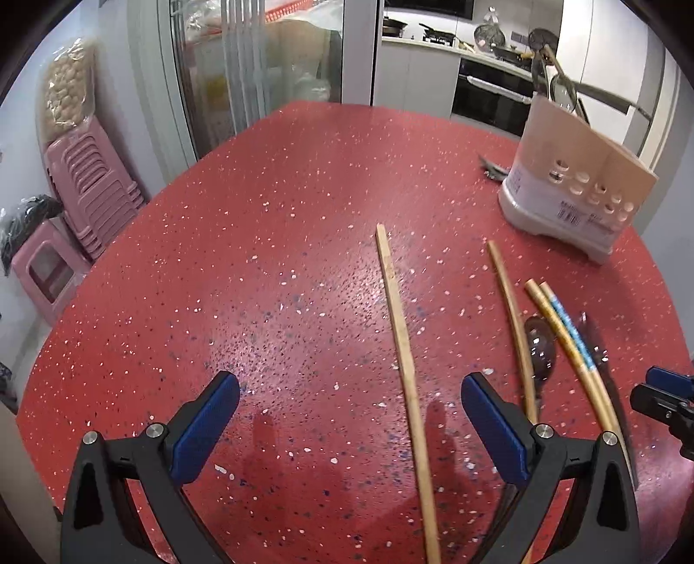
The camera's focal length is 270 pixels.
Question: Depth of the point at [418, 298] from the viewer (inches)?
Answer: Approximately 6.7in

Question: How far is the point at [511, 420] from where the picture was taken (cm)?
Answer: Approximately 7.1cm

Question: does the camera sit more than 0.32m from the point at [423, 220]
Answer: No

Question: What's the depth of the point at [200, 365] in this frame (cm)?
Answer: Approximately 13.7cm

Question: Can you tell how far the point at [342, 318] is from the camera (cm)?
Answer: Approximately 16.0cm

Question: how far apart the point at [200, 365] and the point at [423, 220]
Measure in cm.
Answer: Approximately 20.2cm

